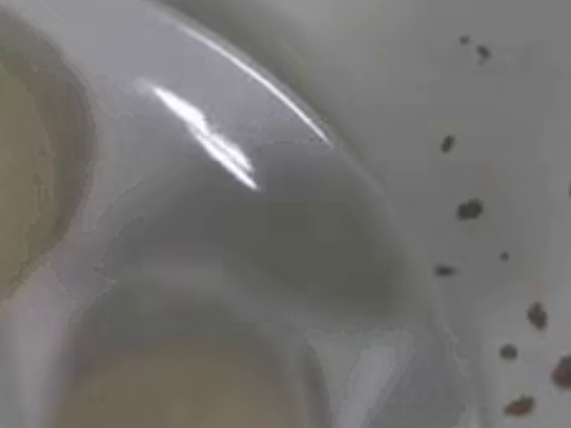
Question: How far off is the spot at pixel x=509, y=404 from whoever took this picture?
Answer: 0.273 m

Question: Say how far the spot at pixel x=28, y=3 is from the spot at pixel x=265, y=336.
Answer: 0.115 m

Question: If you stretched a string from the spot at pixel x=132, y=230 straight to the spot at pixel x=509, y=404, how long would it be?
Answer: 0.133 m

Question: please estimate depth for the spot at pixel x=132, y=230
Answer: 0.239 m

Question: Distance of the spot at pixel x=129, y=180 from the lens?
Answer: 0.237 m

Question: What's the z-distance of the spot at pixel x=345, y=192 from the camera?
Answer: 0.242 m

